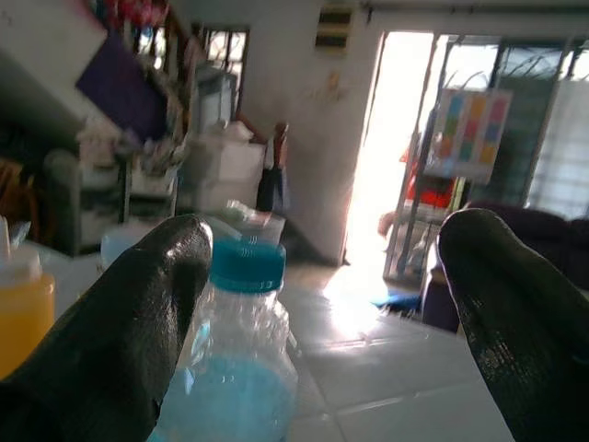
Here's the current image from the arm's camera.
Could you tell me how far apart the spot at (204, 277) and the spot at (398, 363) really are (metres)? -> 0.437 metres
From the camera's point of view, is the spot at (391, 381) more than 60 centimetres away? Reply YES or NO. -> NO
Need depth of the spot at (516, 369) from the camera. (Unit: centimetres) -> 7.0 centimetres
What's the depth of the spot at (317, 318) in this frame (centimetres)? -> 56.7 centimetres
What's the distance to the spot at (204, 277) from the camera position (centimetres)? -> 9.2 centimetres
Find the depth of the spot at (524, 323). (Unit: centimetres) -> 6.9 centimetres
